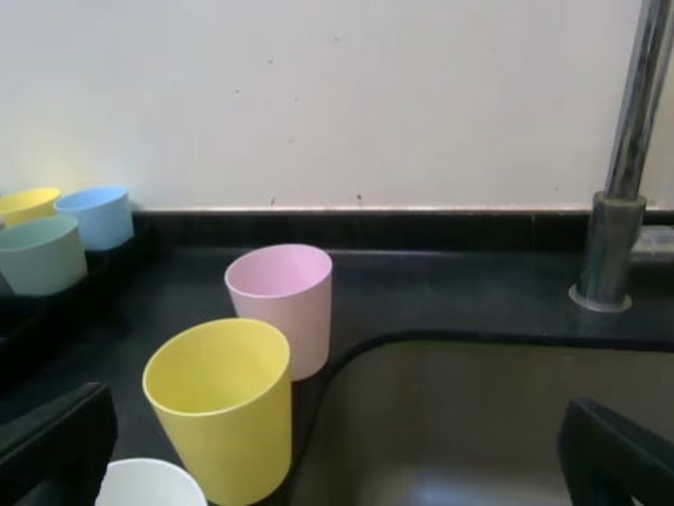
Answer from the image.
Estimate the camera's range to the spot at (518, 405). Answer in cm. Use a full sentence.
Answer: The z-distance from the camera to the spot at (518, 405) is 31.0 centimetres.
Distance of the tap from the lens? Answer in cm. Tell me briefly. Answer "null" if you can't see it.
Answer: Measured from the camera, the tap is 33.5 centimetres away.
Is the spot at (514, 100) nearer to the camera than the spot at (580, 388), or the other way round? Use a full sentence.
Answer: In this photo, of the spot at (580, 388) and the spot at (514, 100), the one closer to the camera is the spot at (580, 388).
